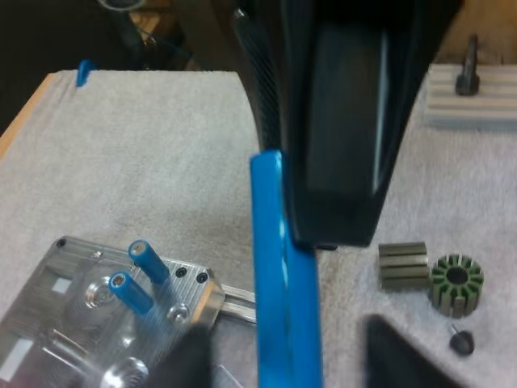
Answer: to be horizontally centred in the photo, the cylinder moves right.
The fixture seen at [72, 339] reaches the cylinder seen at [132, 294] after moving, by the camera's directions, 58 millimetres to the right, 42 millimetres up and 22 millimetres back.
